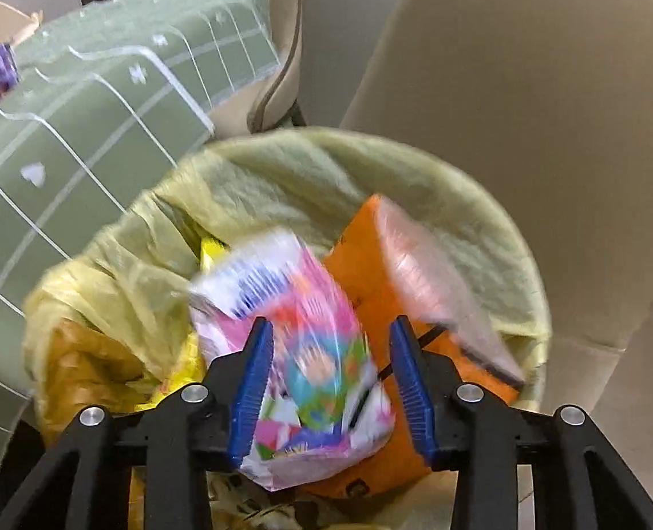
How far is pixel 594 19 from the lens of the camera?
198 mm

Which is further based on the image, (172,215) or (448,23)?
(448,23)

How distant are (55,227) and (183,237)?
0.086 metres

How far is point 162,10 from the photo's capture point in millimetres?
290

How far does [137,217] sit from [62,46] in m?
0.332

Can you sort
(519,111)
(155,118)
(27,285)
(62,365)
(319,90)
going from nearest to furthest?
(62,365) → (27,285) → (155,118) → (519,111) → (319,90)

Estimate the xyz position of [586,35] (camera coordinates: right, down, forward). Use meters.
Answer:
(0.247, -0.211, 0.211)

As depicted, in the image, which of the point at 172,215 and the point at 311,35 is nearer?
the point at 172,215

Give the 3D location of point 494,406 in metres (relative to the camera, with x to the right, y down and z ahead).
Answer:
(0.038, 0.033, 0.071)

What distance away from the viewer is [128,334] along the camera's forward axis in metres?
0.148

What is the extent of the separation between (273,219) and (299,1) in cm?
77.4

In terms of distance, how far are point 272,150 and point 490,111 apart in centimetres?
25.4

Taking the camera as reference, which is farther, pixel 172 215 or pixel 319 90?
pixel 319 90

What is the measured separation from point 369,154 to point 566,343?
349 mm

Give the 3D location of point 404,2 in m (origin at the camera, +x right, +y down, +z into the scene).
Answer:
(0.090, -0.300, 0.318)

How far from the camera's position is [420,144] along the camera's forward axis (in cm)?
38.5

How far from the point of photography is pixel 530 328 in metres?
0.127

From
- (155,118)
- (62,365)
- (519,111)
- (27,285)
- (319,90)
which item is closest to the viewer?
(62,365)

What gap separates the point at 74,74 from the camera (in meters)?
0.188

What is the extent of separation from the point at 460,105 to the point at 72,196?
364mm

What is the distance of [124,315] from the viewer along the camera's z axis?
0.482 ft

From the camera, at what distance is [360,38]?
0.972 m

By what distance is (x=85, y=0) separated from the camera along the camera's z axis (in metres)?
1.301
